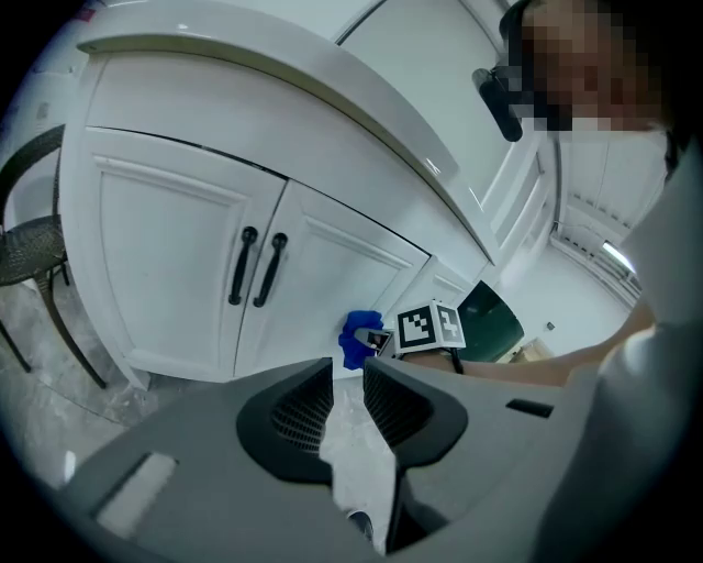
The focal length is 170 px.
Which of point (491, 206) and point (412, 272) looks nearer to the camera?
point (412, 272)

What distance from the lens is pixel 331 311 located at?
0.317 metres

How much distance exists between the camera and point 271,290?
0.240 m

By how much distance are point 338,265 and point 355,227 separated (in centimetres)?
6.6

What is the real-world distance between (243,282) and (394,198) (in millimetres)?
249

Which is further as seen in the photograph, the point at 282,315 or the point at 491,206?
the point at 491,206

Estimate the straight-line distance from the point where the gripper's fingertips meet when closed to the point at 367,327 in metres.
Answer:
0.223

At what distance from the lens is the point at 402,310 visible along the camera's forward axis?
0.780ft

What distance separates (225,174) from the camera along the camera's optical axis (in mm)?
133

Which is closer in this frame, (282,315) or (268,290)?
(268,290)

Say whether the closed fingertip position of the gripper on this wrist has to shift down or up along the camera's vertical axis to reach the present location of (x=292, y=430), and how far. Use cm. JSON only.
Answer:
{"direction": "down", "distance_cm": 2.3}

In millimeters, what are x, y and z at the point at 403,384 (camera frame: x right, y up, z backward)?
(26, -52, -73)

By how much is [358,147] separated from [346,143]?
16 millimetres

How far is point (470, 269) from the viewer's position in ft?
1.416

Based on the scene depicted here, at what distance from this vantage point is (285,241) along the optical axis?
0.653ft

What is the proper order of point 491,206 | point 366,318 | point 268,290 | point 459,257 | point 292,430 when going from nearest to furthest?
point 292,430
point 268,290
point 366,318
point 459,257
point 491,206

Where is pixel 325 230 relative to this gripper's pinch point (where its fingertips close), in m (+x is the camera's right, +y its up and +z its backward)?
(-0.043, 0.120, -0.107)

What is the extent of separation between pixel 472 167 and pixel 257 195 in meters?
1.375

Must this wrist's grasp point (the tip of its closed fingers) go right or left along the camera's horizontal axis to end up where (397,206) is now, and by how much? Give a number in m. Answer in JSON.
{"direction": "right", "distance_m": 0.060}

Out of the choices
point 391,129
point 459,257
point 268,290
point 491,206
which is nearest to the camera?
point 391,129

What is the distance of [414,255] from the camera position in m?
0.307

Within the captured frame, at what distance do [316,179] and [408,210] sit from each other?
14.6cm

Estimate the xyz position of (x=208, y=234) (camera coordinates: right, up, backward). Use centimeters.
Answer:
(-17.3, 5.5, -16.0)

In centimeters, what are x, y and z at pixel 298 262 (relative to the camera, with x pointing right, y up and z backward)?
(-7.6, 2.5, -23.0)

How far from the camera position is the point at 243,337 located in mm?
271

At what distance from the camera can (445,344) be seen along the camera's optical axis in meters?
0.182

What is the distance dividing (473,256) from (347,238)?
38.5 centimetres
